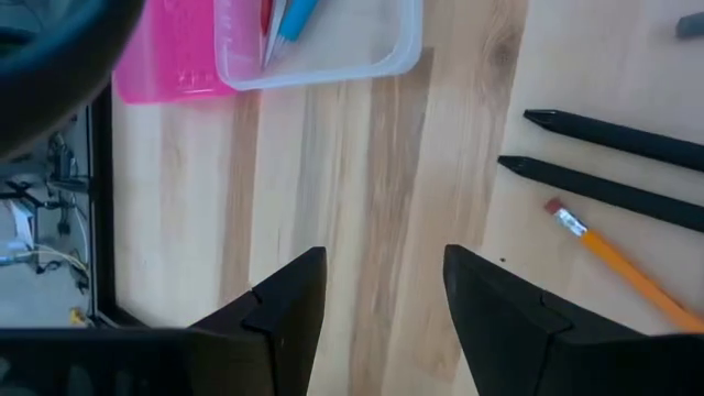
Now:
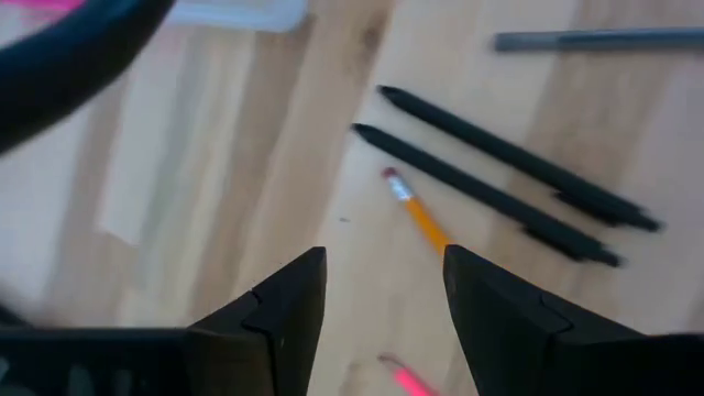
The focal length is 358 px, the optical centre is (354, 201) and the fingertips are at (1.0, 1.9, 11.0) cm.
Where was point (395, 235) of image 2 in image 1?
[569, 274]
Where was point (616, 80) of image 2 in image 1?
out of view
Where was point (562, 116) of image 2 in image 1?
out of view
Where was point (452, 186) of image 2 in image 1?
[634, 211]
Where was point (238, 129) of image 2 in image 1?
[367, 178]
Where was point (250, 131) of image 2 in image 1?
[381, 179]
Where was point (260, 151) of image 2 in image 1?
[395, 198]
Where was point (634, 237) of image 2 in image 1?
out of view
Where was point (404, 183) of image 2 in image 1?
[574, 216]
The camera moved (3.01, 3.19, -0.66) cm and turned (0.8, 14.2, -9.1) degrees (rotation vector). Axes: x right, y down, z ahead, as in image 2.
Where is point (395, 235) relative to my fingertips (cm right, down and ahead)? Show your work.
Same point in image 1: (569, 274)
Lens distortion: small
Corrected for the turn = (569, 274) rotated by (-0.8, -14.2, 9.1) degrees = (450, 295)
Shift in y = 295 - 235 = 60 px
Pixels from centre = 295 - 201 = 94 px
Depth = (focal length · move down - pixels from centre · move ahead) / shift = (358 · 3.19 - 94 · (-0.66)) / 60 = (1142.02 - (-62.04)) / 60 = 1204.06 / 60 = 20.1 cm
Right of the camera = (x - centre x) · depth / focal length = (395 - 354) · 20.1 / 358 = 2.3 cm
Down from the camera = (y - centre y) · depth / focal length = (235 - 201) · 20.1 / 358 = 1.9 cm
From the fingertips = (right, down, depth) - fingertips = (2.3, 1.9, 20.1) - (1.0, 1.9, 11.0) = (1.3, 0.0, 9.1) cm
Is that point where the fingertips would close? no
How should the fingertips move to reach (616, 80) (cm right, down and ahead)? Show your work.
Same point in image 1: out of view, so can't triangulate
Depth by eye ≈ 16.3 cm
Right of the camera ≈ 12.1 cm
Down from the camera ≈ -5.6 cm
From the fingertips = (right, down, depth) - fingertips = (12.1, -5.6, 16.3) - (1.0, 1.9, 11.0) = (11.1, -7.5, 5.3) cm
Is that point where the fingertips would close? no
